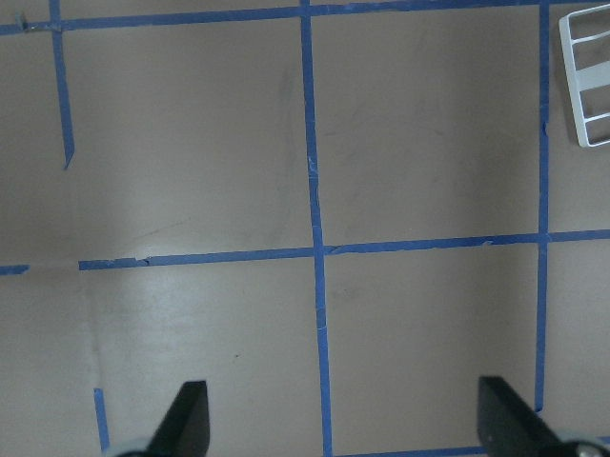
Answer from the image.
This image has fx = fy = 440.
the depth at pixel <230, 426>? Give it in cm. 49.2 cm.
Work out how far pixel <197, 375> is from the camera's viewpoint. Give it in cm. 48.3 cm.
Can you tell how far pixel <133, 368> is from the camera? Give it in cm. 48.0 cm.
